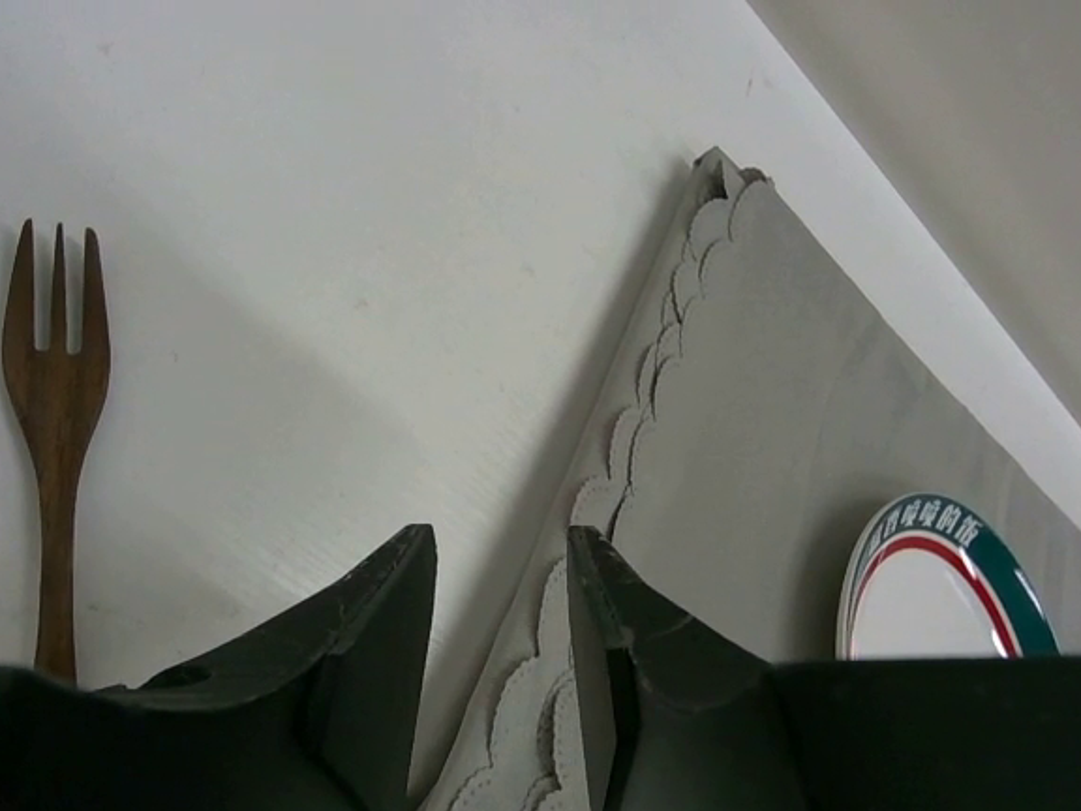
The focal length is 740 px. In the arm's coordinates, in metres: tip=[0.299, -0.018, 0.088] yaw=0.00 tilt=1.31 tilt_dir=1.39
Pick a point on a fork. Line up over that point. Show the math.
Fork: pixel (57, 385)
Spot straight below the gripper: (362, 602)
Offset right in the picture ≈ -0.086 m
Offset up in the picture ≈ 0.046 m
Picture right, in the arm's axes = (cos(yaw), sin(yaw)) = (cos(0.00), sin(0.00)) = (1.000, 0.000)
Picture up, in the arm's axes = (-sin(yaw), cos(yaw)) = (0.000, 1.000)
Move = offset right · picture right + offset up · picture up = -0.086 · (1.000, 0.000) + 0.046 · (0.000, 1.000) = (-0.086, 0.046) m
Target = tip + move = (0.299, -0.018) + (-0.086, 0.046) = (0.213, 0.028) m
Length of the move = √((-0.086)² + 0.046²) = 0.098 m
Lined up before the move (within 0.02 m)? 0.098 ≥ 0.02, so no
